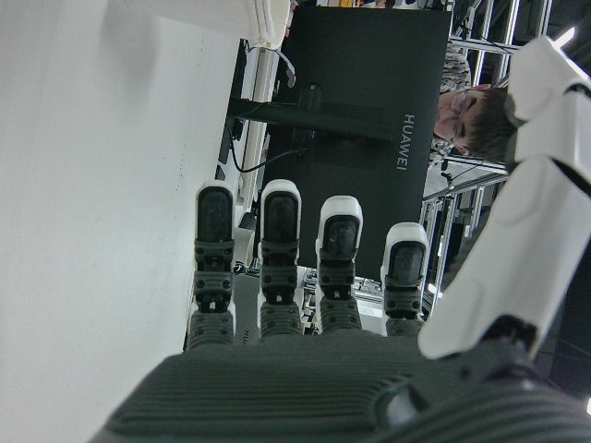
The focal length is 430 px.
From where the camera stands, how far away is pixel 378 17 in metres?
0.794

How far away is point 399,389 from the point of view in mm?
80

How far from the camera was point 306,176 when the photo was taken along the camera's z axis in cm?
82.4

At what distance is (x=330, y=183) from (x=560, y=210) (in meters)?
0.736

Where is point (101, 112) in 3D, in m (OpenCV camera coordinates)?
(-0.146, -0.084, 0.319)

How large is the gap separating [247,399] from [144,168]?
361mm

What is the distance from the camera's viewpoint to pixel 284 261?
0.629 ft

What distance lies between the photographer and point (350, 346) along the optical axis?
0.098m

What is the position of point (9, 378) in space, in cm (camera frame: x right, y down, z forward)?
(-18.4, 9.9, 27.3)

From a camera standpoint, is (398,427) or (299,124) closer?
(398,427)

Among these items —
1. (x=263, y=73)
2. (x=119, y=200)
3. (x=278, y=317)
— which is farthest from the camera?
(x=263, y=73)

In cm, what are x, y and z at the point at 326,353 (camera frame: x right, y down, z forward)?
(0.7, 2.9, 9.6)

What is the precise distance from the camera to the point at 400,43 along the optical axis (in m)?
0.781

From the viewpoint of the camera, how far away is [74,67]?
11.04 inches

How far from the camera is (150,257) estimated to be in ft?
1.512

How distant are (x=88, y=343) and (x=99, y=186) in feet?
0.443

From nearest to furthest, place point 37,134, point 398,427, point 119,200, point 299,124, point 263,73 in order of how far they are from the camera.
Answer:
point 398,427, point 37,134, point 119,200, point 299,124, point 263,73

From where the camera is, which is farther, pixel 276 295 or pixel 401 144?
pixel 401 144

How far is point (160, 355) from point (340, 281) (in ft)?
1.367

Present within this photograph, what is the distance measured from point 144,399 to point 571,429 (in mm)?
73

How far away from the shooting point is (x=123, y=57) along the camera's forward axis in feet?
1.098

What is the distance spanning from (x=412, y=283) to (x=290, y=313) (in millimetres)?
56

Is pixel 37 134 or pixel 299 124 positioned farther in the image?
pixel 299 124
